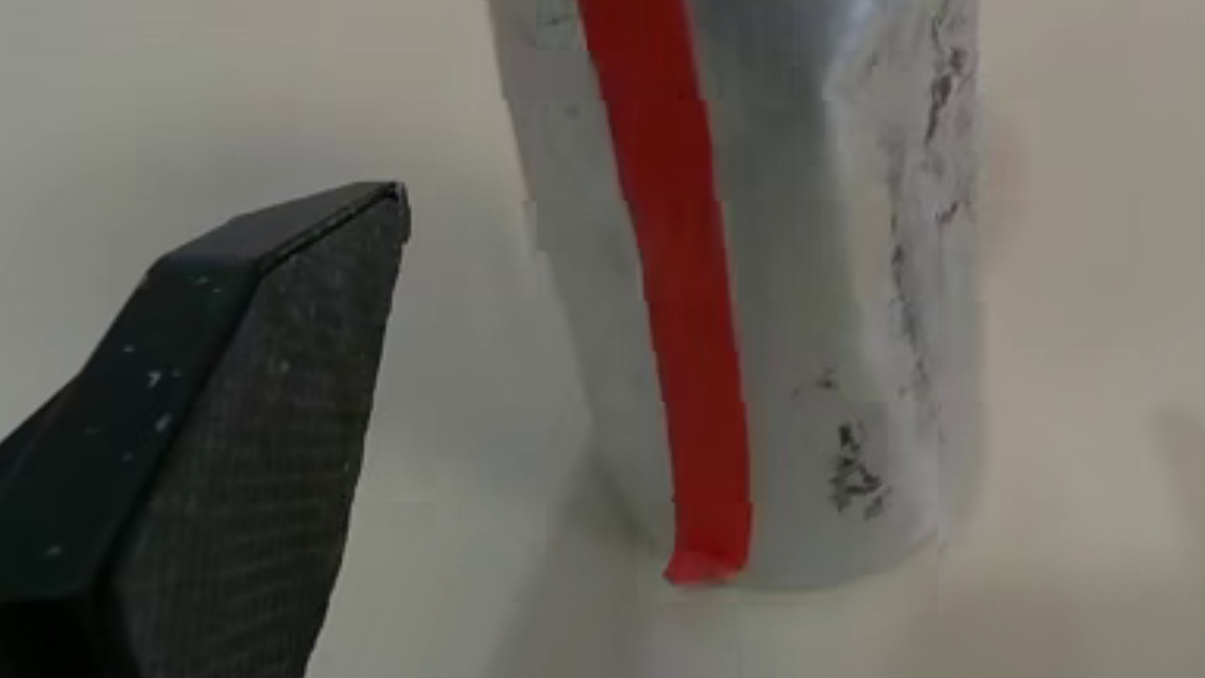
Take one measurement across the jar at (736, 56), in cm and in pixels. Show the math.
Physical size ~ 4.3 cm
Opposite edges: (500, 80), (978, 32)
Size in pixels = sqrt((978 - 500)**2 + (80 - 32)**2) = 480 px
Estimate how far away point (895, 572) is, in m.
0.142
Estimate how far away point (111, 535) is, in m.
0.058
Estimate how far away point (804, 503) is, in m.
0.132
